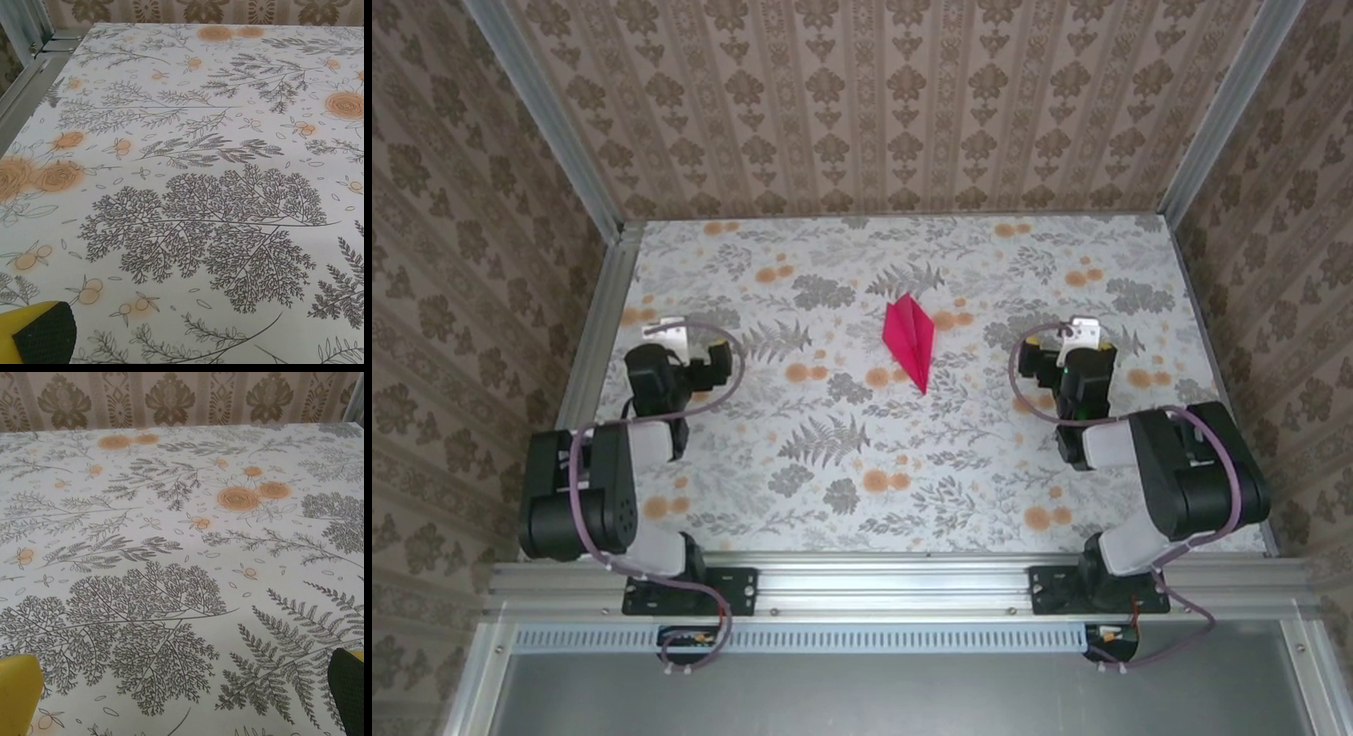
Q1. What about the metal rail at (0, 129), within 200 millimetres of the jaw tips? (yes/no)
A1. no

